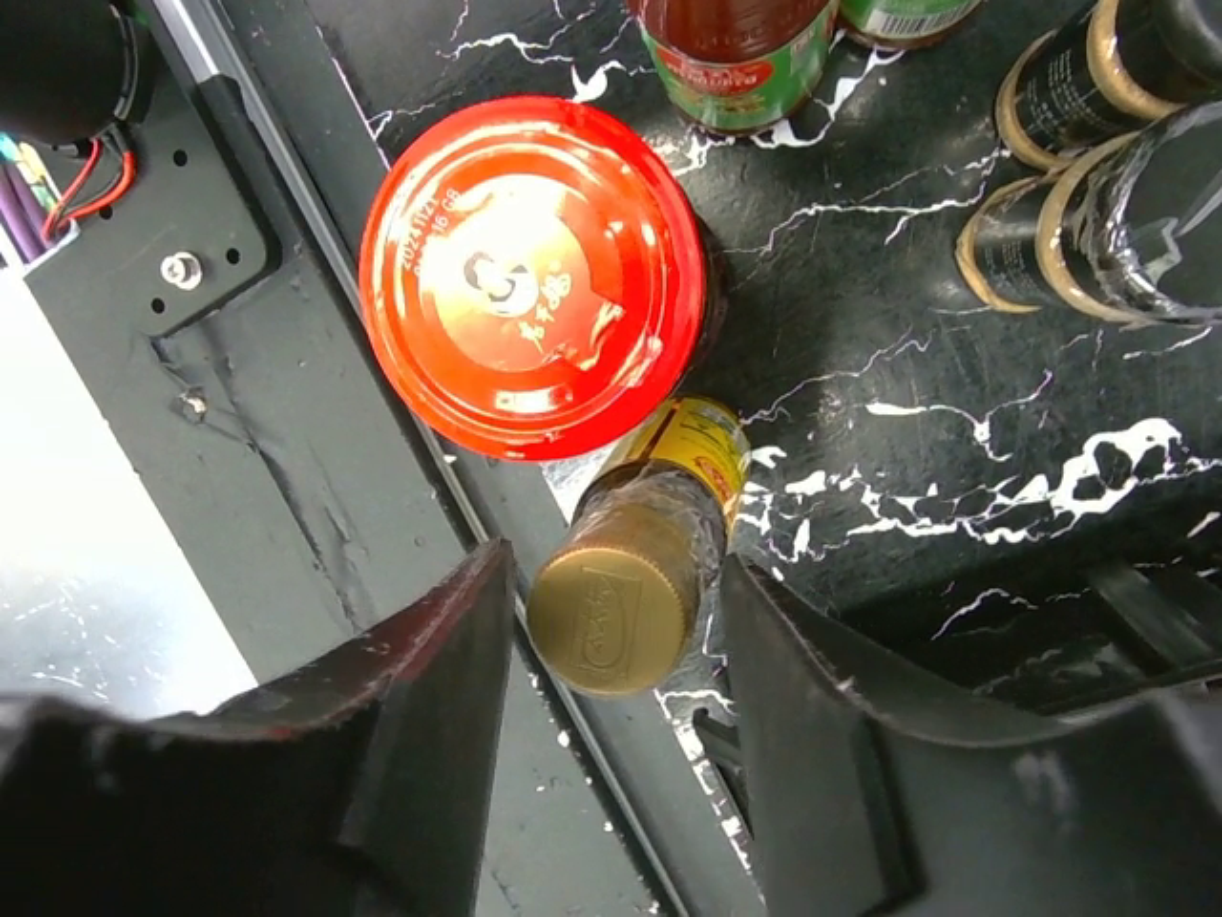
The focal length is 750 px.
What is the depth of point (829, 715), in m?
0.07
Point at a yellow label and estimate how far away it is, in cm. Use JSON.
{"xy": [694, 434], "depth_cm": 20.5}
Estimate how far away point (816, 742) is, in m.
0.07
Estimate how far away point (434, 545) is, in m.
0.30
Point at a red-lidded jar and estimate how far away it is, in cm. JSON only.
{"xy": [541, 277], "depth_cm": 13.2}
